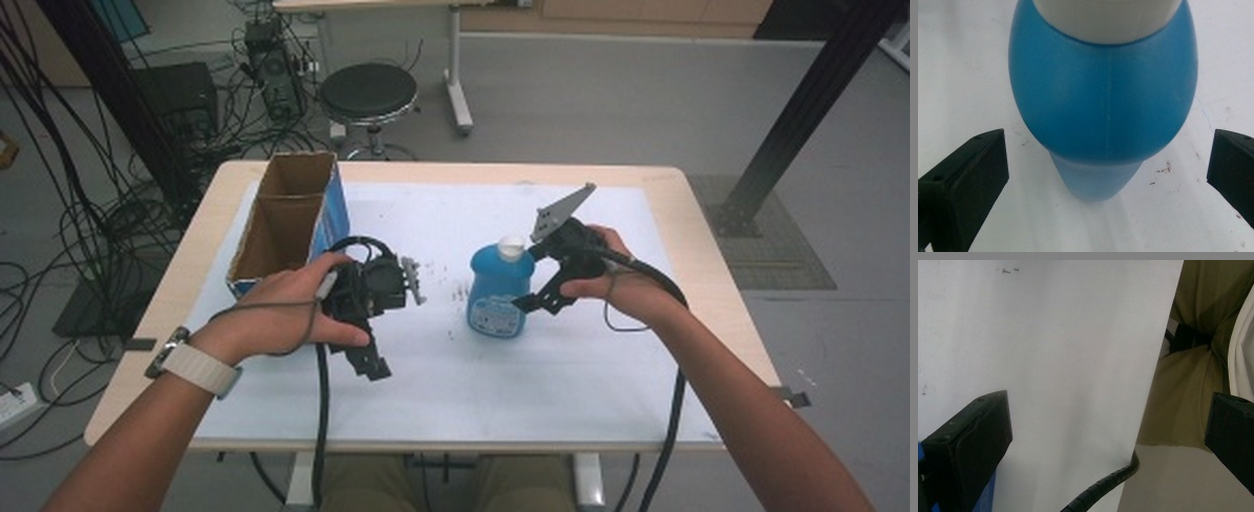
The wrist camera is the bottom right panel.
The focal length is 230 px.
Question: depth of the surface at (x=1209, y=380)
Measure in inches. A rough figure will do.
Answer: Approx. 14 in.

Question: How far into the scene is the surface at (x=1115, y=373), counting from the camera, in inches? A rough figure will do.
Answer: Approx. 9 in.

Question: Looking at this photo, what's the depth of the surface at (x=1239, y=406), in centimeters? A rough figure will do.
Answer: Approx. 8 cm.

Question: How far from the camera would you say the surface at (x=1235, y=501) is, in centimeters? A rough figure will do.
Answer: Approx. 104 cm.

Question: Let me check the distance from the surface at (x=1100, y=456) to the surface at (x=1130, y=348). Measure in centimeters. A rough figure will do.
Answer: Approx. 12 cm.

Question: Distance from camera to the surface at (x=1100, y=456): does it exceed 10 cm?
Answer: Yes.

